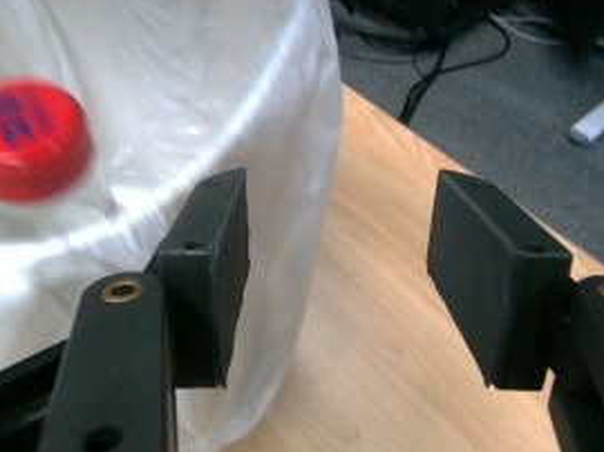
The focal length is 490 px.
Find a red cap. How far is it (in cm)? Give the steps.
Location: (23, 139)
Opposite edges: (4, 82), (43, 198)
Size in pixels = sqrt((43 - 4)**2 + (198 - 82)**2) = 122 px
Physical size ~ 2.9 cm
Distance = focal length * physical size / size in pixels = 490 * 2.9 / 122 = 11.6 cm
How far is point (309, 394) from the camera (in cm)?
32.0
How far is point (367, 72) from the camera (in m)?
1.606
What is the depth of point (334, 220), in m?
0.418
